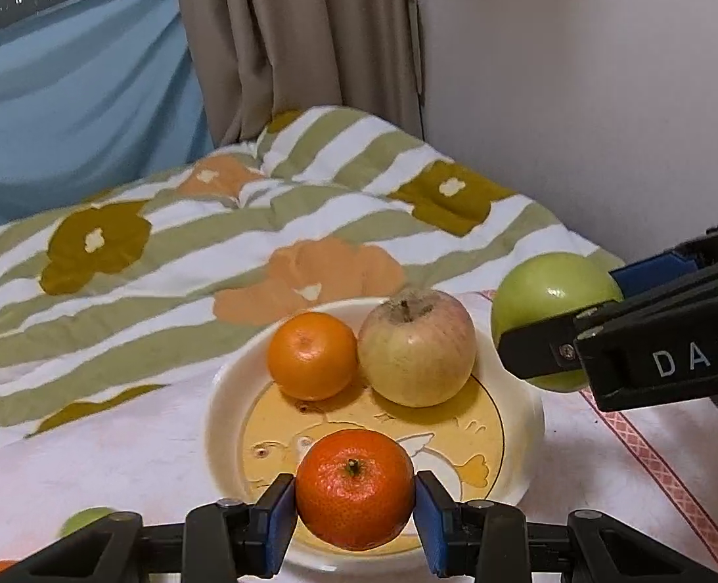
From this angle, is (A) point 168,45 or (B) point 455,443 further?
(A) point 168,45

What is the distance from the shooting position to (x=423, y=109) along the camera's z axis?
4.751ft

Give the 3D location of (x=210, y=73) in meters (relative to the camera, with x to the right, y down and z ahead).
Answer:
(-0.378, -0.584, 1.155)

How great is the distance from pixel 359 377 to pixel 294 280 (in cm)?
43.6

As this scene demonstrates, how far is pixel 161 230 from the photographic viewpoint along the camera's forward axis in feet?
2.683

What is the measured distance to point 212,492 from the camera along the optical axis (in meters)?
0.266

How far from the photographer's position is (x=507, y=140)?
1164mm

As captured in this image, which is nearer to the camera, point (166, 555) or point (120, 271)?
point (166, 555)

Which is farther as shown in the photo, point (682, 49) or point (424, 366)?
point (682, 49)

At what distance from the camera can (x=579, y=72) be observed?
2.847ft

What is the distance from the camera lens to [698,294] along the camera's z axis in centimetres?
8.7

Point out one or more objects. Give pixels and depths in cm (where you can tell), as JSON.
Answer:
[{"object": "small green apple", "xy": [86, 519]}, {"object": "pale red-yellow apple", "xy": [418, 348], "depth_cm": 26.7}, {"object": "large green apple", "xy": [552, 299], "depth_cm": 15.9}, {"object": "mandarin", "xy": [355, 490], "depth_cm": 12.5}, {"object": "cream plate", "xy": [234, 404], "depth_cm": 30.0}]

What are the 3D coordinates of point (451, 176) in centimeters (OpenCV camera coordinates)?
(18.1, -23.2, 94.5)

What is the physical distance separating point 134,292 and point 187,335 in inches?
6.89

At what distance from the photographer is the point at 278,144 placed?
1152 mm

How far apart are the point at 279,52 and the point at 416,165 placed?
0.454 meters

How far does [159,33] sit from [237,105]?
0.359m

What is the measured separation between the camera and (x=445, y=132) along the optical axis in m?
1.396
